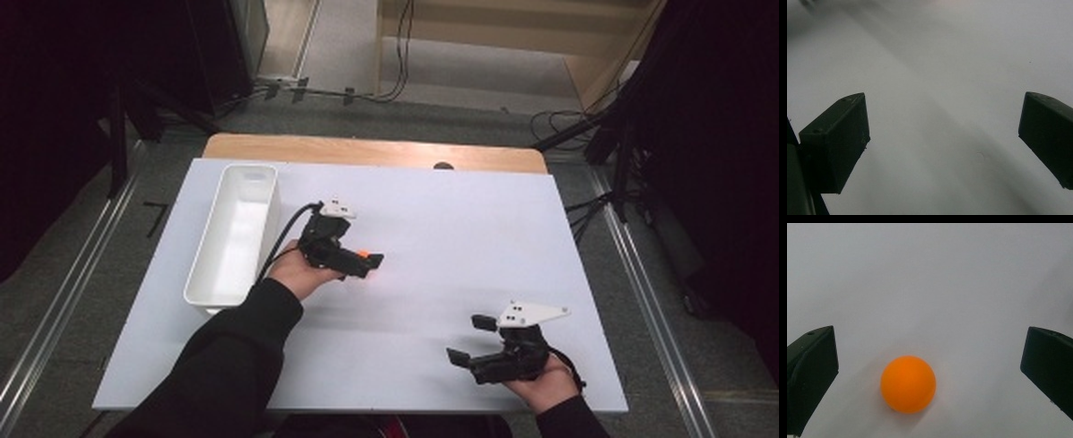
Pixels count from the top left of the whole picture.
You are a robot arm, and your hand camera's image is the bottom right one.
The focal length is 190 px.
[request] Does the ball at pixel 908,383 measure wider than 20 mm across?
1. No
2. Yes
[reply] 2
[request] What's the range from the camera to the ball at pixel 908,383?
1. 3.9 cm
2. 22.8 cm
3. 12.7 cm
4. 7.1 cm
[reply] 3
